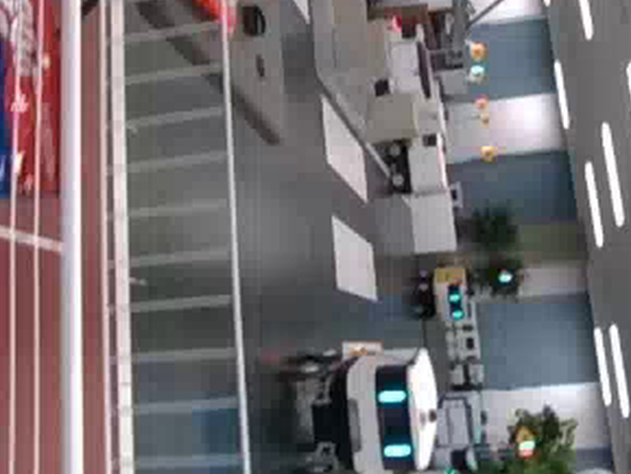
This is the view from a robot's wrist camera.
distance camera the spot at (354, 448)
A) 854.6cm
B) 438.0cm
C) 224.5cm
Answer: B) 438.0cm
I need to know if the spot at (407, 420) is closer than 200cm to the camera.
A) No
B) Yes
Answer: A) No
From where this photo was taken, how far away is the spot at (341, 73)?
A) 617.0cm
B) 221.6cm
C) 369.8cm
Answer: A) 617.0cm
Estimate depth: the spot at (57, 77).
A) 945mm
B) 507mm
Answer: B) 507mm
